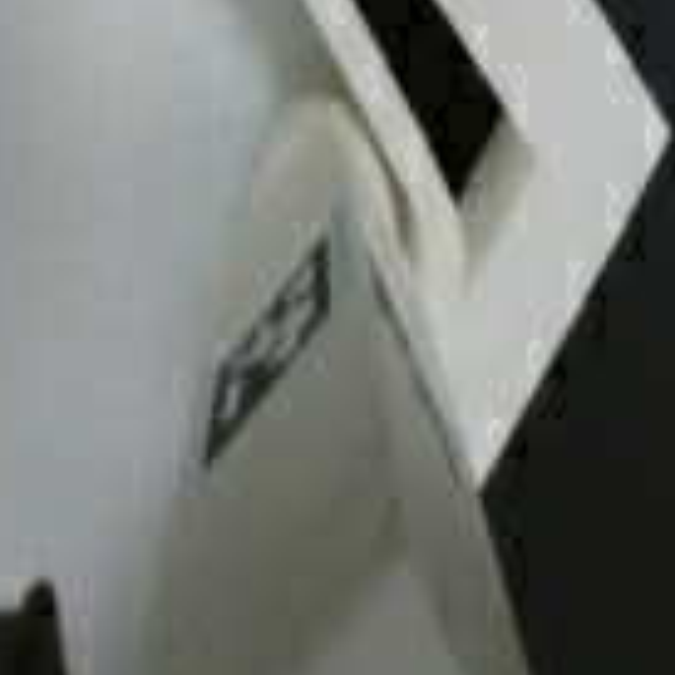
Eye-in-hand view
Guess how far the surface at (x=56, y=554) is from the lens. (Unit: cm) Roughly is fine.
20 centimetres.
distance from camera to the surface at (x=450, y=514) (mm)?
The surface at (x=450, y=514) sits about 78 millimetres away.
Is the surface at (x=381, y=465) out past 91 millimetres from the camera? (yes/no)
no
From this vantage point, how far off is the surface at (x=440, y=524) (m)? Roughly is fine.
0.07 metres from the camera.
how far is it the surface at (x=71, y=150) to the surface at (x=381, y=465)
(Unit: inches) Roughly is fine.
6 inches
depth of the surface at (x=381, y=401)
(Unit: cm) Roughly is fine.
It's about 7 centimetres away.
